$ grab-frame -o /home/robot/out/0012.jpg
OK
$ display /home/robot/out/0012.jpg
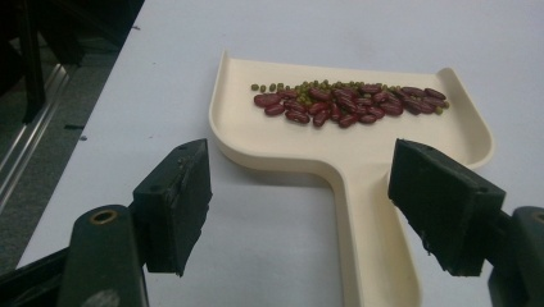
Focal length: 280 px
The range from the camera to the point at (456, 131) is 19.4 centimeters.
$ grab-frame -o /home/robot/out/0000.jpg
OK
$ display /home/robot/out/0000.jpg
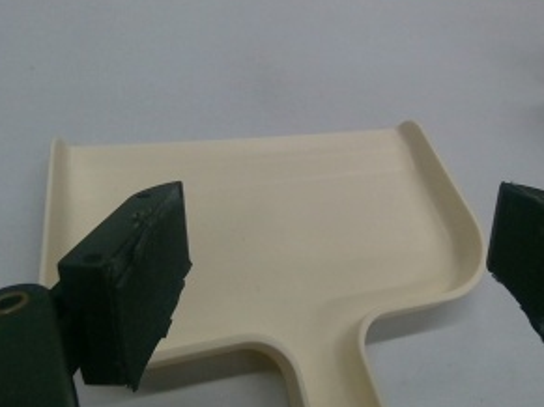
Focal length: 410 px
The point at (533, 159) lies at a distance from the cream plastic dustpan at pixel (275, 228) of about 17.2 centimeters.
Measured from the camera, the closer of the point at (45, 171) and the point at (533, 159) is the point at (45, 171).
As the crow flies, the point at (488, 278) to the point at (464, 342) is 3.7 centimeters.
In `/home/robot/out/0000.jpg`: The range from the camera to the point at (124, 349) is 6.9 centimeters.
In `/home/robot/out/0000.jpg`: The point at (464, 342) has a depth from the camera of 16.3 centimeters.
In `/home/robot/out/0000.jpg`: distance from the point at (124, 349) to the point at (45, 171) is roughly 13.9 centimeters
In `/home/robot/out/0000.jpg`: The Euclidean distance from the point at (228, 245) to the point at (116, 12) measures 17.6 centimeters.
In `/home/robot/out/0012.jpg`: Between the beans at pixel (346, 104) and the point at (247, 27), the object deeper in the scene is the point at (247, 27).
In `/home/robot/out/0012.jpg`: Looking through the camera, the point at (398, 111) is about 19.7 centimeters away.
